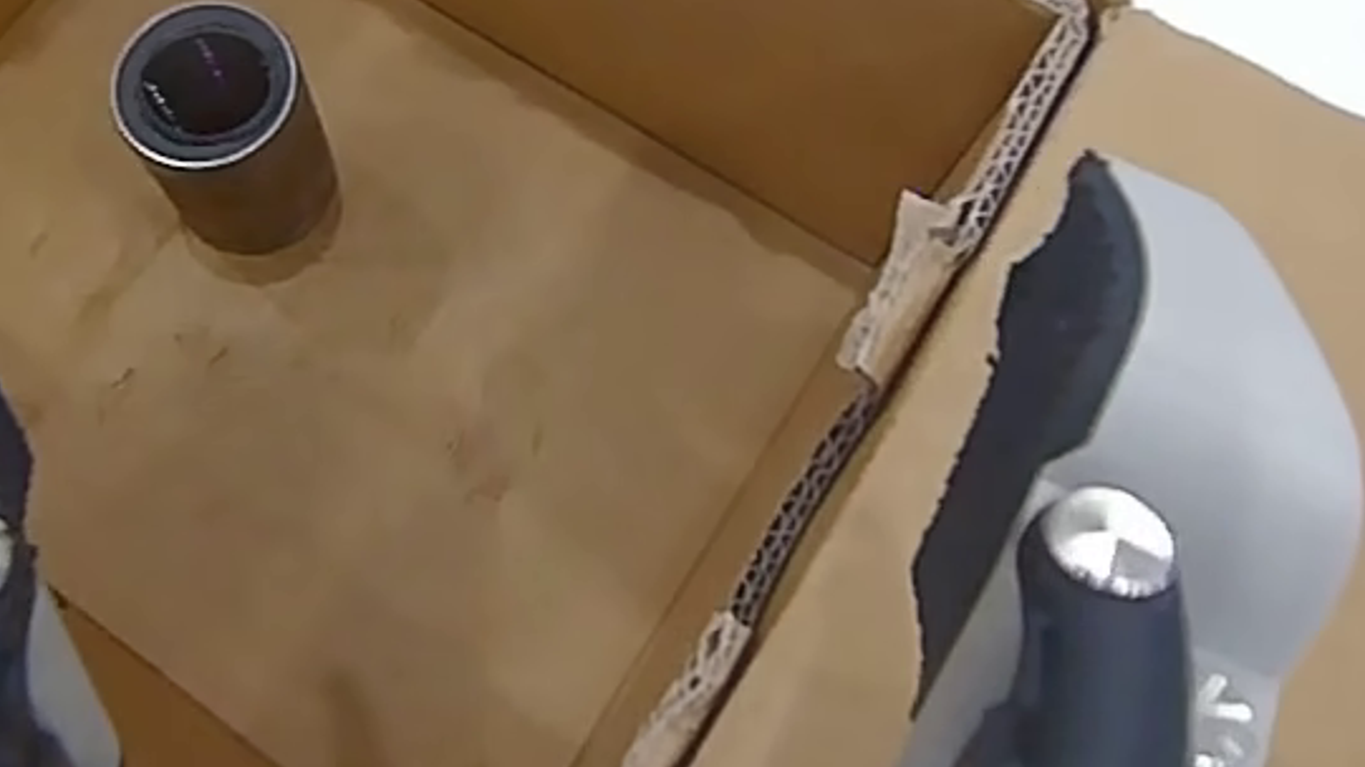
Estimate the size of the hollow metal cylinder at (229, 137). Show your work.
Physical size ≈ 7.6 cm
Opposite edges: (167, 11), (284, 246)
Size in pixels = √((284 − 167)² + (246 − 11)²) = 263 px
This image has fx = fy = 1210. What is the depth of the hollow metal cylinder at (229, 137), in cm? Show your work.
Distance = focal length × physical size ÷ size in pixels = 1210 × 7.6 ÷ 263 = 35.0 cm
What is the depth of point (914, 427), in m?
0.20
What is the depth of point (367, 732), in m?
0.32
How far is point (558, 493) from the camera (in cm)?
34.8
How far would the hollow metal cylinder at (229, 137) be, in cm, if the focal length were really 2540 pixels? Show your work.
Distance = focal length × physical size ÷ size in pixels = 2540 × 7.6 ÷ 263 = 73.4 cm
